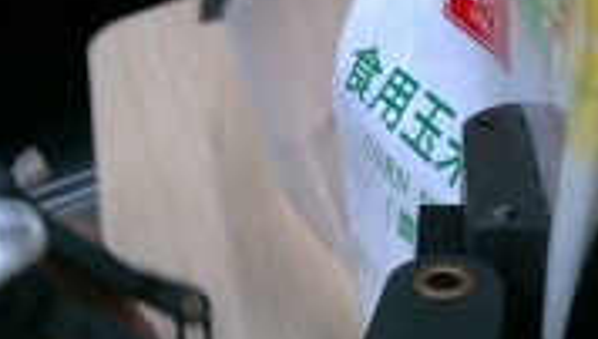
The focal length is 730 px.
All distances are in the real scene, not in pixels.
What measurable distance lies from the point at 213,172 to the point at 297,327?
109 mm

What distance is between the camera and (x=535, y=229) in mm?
75

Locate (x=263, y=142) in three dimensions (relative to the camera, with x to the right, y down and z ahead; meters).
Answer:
(-0.017, -0.015, 0.394)

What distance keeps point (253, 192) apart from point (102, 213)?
82mm

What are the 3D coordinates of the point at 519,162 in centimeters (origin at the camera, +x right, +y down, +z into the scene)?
(2.7, -0.1, 8.7)

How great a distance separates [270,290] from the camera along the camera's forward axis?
0.354 metres

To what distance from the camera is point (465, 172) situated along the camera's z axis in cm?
8.7

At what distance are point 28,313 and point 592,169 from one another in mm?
179

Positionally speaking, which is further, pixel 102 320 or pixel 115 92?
pixel 115 92

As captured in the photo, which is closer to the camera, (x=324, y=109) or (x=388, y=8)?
(x=388, y=8)

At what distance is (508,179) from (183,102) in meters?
0.381

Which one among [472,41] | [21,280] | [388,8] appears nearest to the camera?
[472,41]

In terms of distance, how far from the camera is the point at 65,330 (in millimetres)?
217

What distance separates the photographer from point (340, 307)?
33.6cm

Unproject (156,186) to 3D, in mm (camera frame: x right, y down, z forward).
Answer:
(-73, 8, 415)

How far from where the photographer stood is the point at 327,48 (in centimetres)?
37.7

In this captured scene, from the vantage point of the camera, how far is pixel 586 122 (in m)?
0.070

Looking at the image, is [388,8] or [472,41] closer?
[472,41]

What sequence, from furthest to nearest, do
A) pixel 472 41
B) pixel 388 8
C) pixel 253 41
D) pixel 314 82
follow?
pixel 314 82, pixel 253 41, pixel 388 8, pixel 472 41

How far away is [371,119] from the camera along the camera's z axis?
6.34 inches

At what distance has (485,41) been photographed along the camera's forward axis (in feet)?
0.422

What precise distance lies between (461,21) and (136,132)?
0.333 m
